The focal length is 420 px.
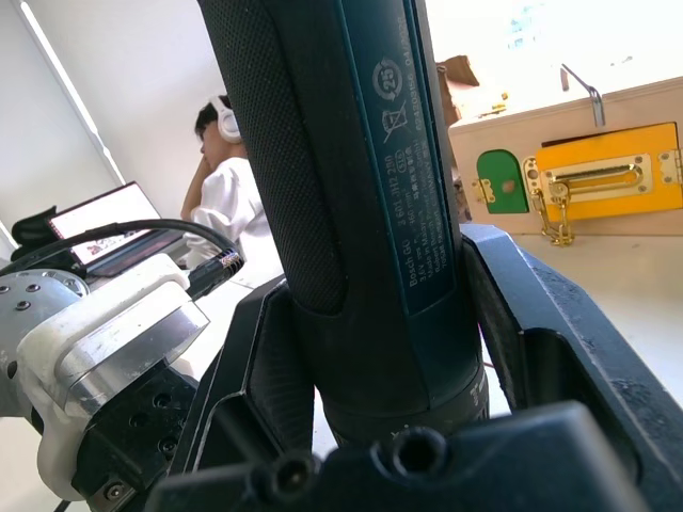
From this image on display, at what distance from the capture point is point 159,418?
0.468 feet

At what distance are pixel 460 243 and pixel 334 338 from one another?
28 millimetres

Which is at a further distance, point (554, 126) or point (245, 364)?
point (554, 126)

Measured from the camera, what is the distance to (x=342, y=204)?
0.206 ft

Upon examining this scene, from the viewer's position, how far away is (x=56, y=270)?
209mm

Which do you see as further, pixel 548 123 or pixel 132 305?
pixel 548 123

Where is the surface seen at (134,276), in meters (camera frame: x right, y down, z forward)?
(-0.062, 0.007, 0.125)

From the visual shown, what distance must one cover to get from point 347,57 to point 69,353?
10.3 centimetres

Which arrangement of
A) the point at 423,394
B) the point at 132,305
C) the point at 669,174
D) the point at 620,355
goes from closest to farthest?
the point at 620,355 → the point at 423,394 → the point at 132,305 → the point at 669,174

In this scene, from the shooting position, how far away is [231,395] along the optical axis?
0.199ft

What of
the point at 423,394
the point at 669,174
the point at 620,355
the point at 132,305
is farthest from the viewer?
the point at 669,174

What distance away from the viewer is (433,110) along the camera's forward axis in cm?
6.4

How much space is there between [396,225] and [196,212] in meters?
1.087

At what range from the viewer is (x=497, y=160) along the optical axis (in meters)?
0.433

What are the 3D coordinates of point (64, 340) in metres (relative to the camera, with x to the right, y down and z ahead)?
(-0.072, 0.023, 0.107)

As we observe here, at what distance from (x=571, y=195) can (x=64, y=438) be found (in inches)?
16.29

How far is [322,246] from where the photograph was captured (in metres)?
0.066

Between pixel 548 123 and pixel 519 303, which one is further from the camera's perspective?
pixel 548 123

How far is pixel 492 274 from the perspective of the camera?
0.218ft

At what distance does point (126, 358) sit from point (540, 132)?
39.3 centimetres

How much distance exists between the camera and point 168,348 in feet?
0.416

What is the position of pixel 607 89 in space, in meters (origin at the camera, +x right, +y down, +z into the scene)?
(0.219, -0.135, 0.339)

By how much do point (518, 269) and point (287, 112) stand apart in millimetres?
43
